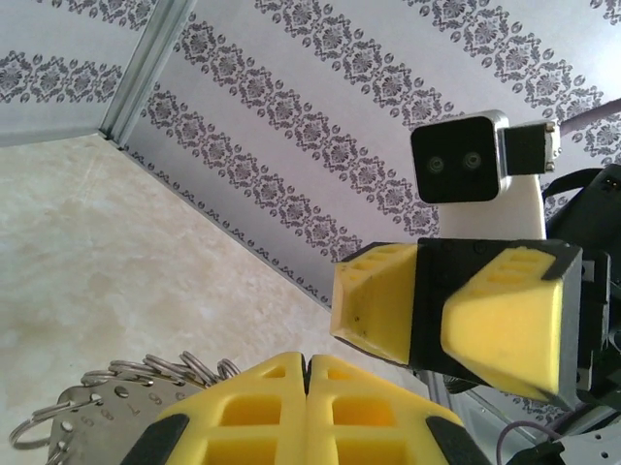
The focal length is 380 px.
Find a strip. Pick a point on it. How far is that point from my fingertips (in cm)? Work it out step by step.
Where the fingertips would meet: at (307, 374), depth ≈ 9.4 cm
Strip: at (248, 81), depth ≈ 63.8 cm
Ahead = object depth - fingertip depth = 63.8 - 9.4 = 54.4 cm
Right of the fingertips ≈ -9.3 cm
Down from the fingertips ≈ -29.3 cm
Straight-line distance = √(ahead² + right² + down²) = √(54.4² + (-9.3)² + (-29.3)²) = 62.5 cm
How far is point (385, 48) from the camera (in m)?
0.581
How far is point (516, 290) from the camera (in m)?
0.116
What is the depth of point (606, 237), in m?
0.210
